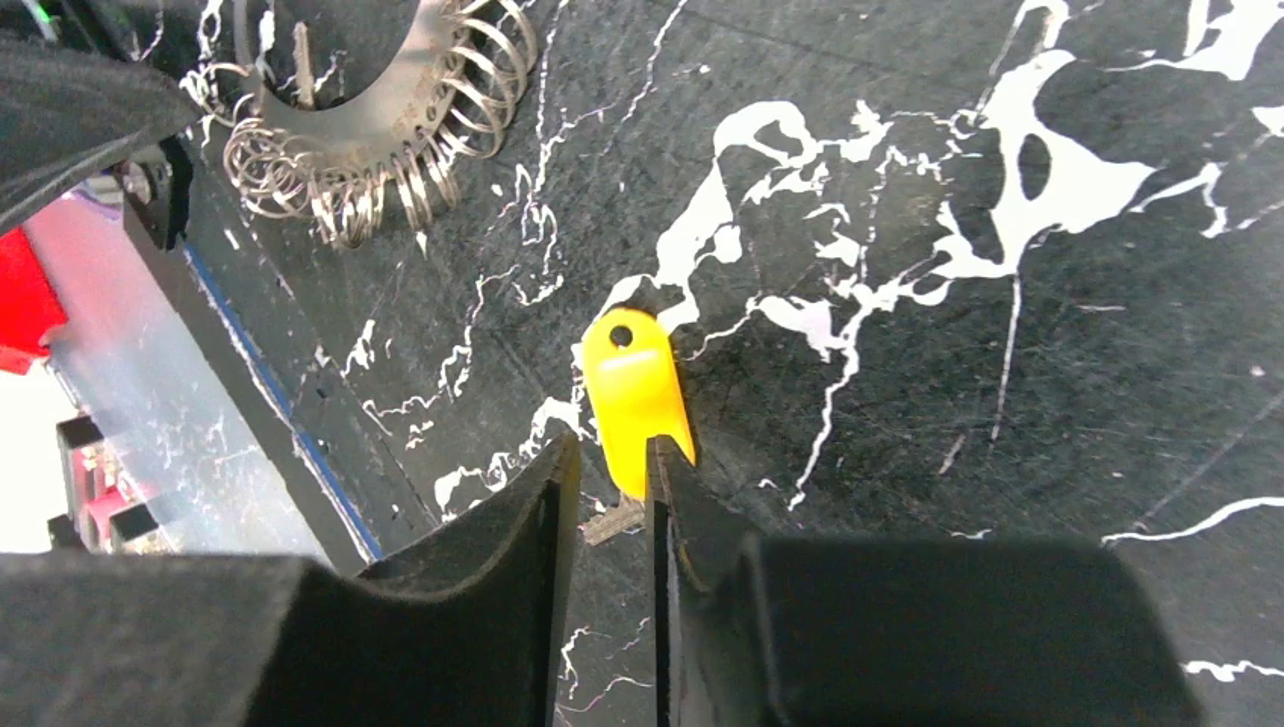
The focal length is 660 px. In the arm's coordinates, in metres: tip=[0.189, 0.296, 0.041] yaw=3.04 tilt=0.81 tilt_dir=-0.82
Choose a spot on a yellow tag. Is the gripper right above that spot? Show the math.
Yellow tag: pixel (630, 371)
Where the gripper would land: (653, 421)
Gap right in the picture ≈ -0.005 m
Gap up in the picture ≈ 0.013 m
Picture right, in the arm's axes = (cos(yaw), sin(yaw)) = (cos(3.04), sin(3.04)) = (-0.995, 0.101)
Picture up, in the arm's axes = (-sin(yaw), cos(yaw)) = (-0.101, -0.995)
Move = gap right * picture right + gap up * picture up = -0.005 * (-0.995, 0.101) + 0.013 * (-0.101, -0.995) = (0.004, -0.013) m
Target = tip + move = (0.189, 0.296) + (0.004, -0.013) = (0.193, 0.283) m
Distance to move = sqrt(0.004^2 + (-0.013)^2) = 0.014 m
Lined up (within 0.02 m)? 0.014 < 0.02, so yes
